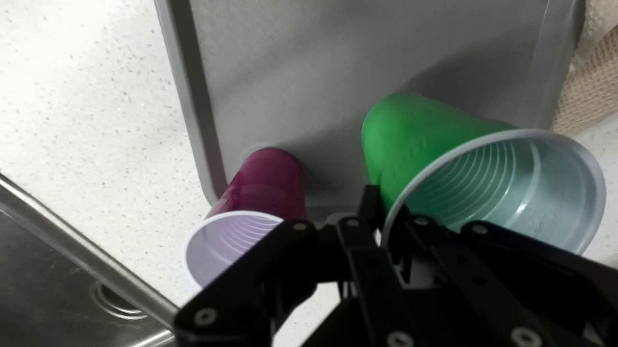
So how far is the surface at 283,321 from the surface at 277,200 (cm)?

13.8 centimeters

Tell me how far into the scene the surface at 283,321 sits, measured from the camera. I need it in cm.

10.4 centimeters

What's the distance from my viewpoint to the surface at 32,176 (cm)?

34.7 centimeters

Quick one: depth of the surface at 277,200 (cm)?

23.9 centimeters

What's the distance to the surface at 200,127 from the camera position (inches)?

11.7 inches

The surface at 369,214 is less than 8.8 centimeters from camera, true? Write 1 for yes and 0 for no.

0

